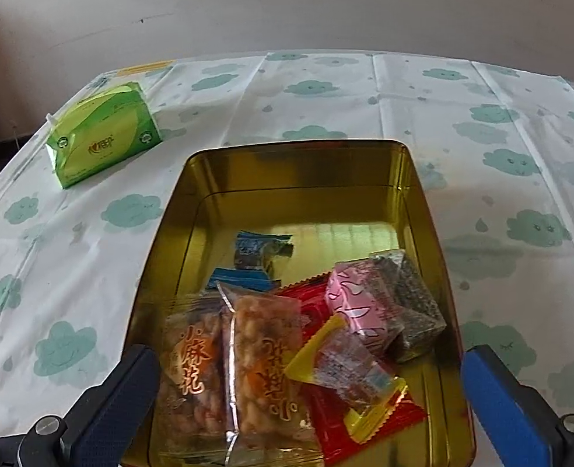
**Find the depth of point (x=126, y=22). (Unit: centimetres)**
About 113.4 cm.

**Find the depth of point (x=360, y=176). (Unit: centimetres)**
About 29.1 cm.

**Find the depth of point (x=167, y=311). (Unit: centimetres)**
About 21.1 cm.

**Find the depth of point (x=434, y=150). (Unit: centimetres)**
About 33.4 cm.

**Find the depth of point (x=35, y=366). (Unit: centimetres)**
About 22.2 cm.

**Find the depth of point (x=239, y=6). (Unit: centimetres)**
About 105.3 cm.

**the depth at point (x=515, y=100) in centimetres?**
About 39.9 cm.

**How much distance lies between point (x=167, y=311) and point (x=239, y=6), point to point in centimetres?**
About 118.5 cm.

